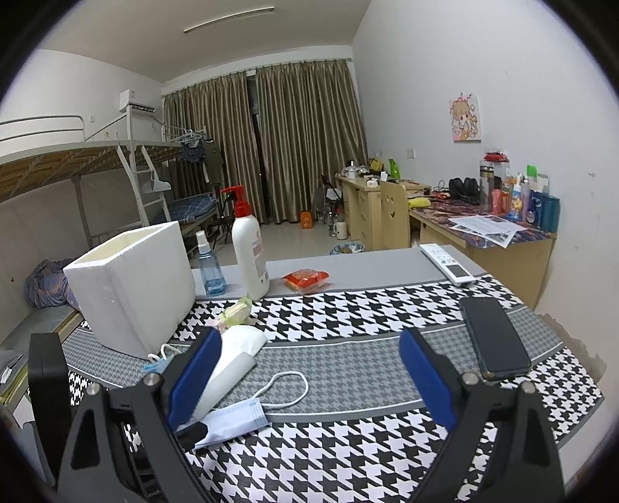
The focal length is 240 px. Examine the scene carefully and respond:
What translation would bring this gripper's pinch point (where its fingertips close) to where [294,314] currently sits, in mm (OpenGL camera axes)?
(-26, -44, -239)

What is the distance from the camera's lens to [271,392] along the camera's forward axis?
0.233 m

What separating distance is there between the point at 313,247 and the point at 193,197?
221.9cm

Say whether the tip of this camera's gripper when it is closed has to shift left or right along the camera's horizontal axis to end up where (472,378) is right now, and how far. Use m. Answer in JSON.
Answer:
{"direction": "right", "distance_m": 0.058}

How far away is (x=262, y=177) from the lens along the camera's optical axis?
12.427 ft

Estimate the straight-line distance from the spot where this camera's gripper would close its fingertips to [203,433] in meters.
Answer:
0.147

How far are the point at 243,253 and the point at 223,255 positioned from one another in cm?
261.3

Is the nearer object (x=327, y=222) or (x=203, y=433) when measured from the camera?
(x=203, y=433)

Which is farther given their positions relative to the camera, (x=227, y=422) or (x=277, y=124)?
(x=277, y=124)

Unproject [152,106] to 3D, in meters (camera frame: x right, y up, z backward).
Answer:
(-2.705, 2.696, -2.718)

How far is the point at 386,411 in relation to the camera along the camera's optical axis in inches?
7.66

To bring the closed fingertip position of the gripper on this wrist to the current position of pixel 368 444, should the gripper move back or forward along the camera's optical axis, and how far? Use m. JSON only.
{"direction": "forward", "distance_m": 0.035}

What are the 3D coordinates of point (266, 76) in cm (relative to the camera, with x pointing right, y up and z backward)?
(-71.3, 305.5, -293.7)

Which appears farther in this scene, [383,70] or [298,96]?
[298,96]

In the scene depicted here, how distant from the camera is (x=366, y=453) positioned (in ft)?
0.510

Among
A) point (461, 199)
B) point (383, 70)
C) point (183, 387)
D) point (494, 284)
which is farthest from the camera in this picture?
point (383, 70)

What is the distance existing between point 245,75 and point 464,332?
4353 millimetres

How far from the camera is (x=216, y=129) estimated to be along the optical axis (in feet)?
10.699

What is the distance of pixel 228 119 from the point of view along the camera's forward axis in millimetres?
3213

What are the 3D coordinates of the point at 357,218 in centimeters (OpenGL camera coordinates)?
(54.6, 52.5, -267.6)

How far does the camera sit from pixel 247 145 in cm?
342.3

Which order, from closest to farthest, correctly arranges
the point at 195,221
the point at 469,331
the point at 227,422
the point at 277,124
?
1. the point at 227,422
2. the point at 469,331
3. the point at 195,221
4. the point at 277,124

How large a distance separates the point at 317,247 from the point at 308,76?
9.363ft

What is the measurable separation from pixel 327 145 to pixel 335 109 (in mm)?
640

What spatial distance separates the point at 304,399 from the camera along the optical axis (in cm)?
22.3

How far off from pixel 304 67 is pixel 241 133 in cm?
154.9

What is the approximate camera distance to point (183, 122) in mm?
3160
